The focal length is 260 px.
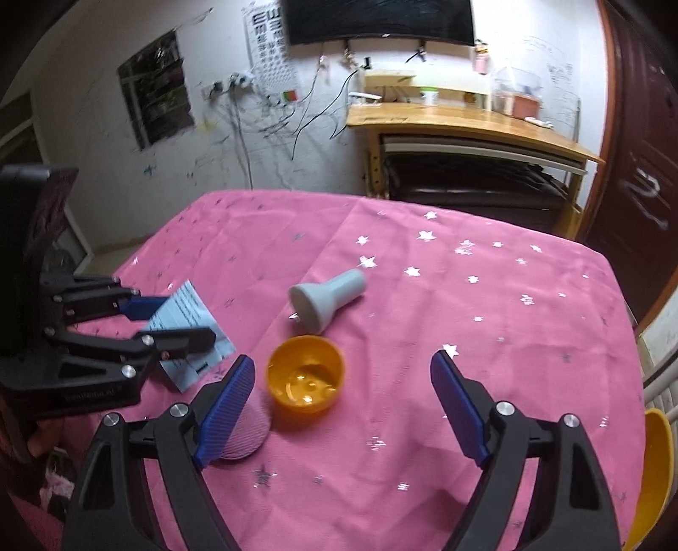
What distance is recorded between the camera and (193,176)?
1492 mm

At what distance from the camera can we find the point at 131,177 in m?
1.465

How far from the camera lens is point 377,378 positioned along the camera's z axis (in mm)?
139

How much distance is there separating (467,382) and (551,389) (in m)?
0.091

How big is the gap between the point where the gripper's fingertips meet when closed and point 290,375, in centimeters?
3.6

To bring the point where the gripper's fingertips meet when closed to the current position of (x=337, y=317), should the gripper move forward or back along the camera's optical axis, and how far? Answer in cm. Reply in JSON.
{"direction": "forward", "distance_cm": 4.3}

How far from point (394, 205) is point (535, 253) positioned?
0.156 metres

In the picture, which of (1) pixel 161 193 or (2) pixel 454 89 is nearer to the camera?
(2) pixel 454 89

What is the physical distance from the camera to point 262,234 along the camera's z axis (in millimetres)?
257

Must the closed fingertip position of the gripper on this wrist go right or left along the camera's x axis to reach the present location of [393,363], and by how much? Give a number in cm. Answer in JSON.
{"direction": "right", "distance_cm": 2.9}

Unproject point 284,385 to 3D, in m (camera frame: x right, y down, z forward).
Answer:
(-0.032, 0.055, 0.138)

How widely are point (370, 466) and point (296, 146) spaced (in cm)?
156.9

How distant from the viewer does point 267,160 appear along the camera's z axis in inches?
55.80

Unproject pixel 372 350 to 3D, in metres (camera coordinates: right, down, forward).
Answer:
(0.019, 0.037, 0.152)

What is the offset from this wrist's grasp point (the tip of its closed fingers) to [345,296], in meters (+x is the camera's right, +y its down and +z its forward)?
(0.002, -0.032, 0.039)

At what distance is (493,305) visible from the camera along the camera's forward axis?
6.43 inches

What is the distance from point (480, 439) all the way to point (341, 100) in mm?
1509

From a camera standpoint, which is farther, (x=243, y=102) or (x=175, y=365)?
(x=243, y=102)

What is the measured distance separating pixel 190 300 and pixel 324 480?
0.446ft

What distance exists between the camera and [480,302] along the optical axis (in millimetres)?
167

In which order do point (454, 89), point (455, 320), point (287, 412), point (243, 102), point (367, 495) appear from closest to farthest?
point (367, 495) < point (287, 412) < point (455, 320) < point (454, 89) < point (243, 102)

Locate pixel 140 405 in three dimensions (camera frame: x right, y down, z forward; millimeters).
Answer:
(-142, 83, 130)

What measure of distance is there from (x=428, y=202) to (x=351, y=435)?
94.2 cm

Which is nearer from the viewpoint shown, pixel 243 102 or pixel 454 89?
pixel 454 89

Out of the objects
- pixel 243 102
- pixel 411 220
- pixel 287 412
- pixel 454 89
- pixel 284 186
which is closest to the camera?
pixel 287 412

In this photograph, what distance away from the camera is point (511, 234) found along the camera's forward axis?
0.215m

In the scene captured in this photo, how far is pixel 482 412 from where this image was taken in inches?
2.71
